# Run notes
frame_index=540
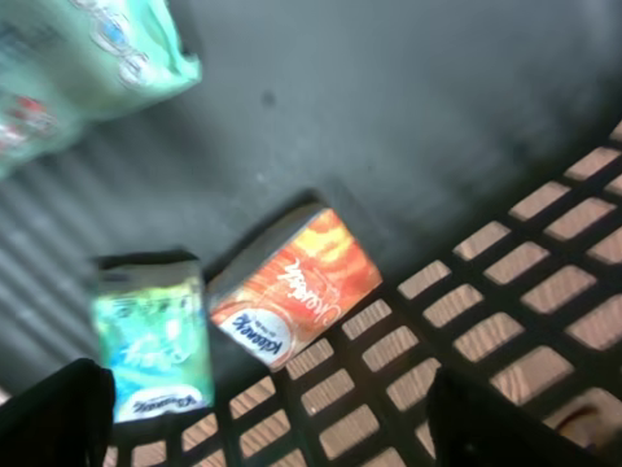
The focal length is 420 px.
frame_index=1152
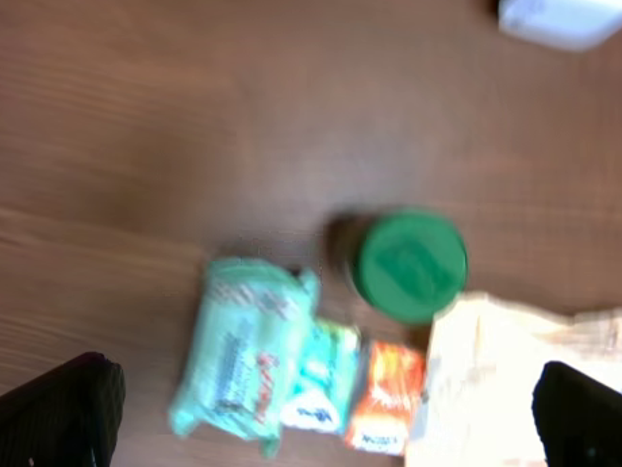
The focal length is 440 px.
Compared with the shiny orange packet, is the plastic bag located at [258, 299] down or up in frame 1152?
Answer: up
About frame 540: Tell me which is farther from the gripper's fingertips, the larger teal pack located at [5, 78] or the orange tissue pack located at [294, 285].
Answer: the larger teal pack
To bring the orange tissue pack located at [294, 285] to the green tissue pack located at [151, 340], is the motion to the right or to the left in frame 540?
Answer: left
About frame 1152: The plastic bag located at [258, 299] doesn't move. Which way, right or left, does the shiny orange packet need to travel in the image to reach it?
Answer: left
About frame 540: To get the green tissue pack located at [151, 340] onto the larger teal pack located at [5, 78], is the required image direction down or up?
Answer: up
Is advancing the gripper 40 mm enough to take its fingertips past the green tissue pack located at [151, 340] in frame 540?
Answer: nope
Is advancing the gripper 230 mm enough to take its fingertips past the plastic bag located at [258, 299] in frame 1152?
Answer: yep
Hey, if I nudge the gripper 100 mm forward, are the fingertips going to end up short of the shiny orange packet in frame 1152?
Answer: yep
